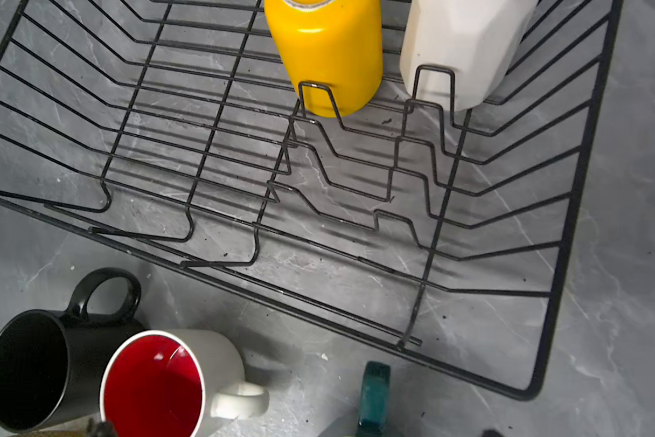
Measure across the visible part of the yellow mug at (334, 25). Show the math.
Real size ≈ 7.6 cm
Edge pixels: (269, 28), (380, 23)
Size in the image = √((380 - 269)² + (28 - 23)²) = 111 px
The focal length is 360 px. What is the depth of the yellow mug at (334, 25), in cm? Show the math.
Distance = focal length × real size / size in the image = 360 × 7.6 / 111 = 24.6 cm
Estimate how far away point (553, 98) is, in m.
0.308
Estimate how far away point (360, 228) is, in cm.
32.2
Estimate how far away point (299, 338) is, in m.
0.319
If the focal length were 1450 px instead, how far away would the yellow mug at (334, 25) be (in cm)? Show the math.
Distance = focal length × real size / size in the image = 1450 × 7.6 / 111 = 99.3 cm
